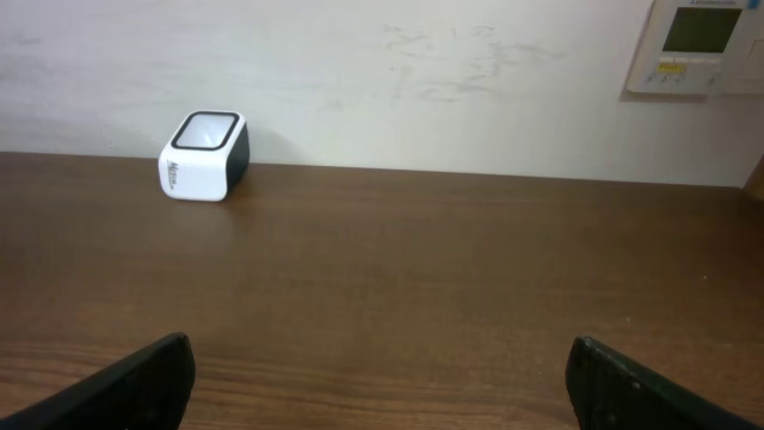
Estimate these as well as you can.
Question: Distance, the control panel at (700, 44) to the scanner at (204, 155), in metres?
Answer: 0.682

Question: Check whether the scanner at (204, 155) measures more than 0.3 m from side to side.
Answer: No

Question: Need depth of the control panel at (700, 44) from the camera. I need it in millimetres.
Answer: 525

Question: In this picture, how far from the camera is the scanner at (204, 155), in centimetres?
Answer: 49.4

